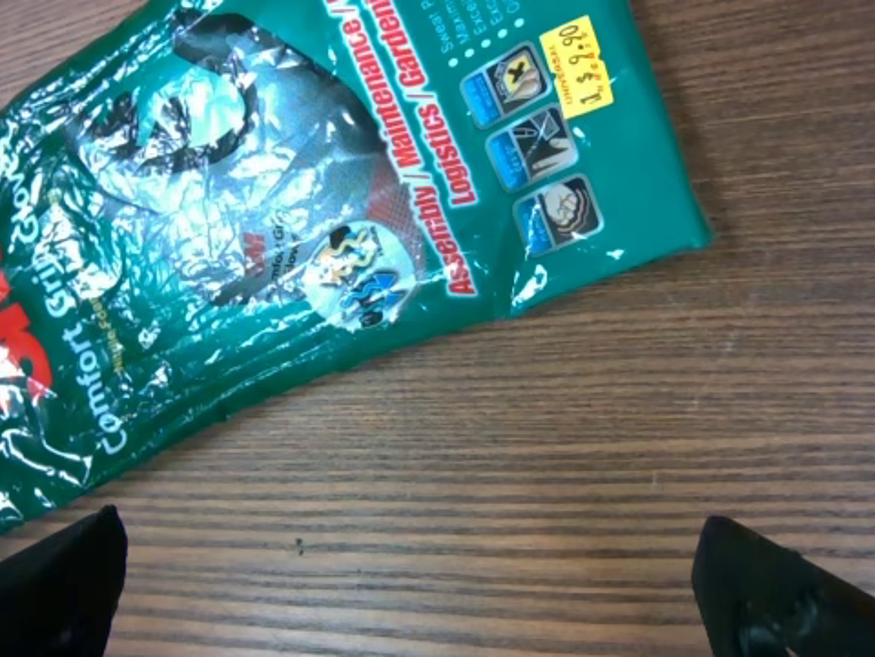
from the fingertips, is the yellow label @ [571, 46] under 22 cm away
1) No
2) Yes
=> 2)
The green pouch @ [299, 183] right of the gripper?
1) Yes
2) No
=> 2)
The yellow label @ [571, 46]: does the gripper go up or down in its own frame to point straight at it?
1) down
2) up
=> 2)
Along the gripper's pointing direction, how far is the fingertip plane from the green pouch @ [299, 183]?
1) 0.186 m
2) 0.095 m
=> 2)
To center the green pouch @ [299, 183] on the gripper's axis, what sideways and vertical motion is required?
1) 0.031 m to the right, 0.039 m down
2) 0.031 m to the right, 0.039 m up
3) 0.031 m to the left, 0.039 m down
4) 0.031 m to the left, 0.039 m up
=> 4)
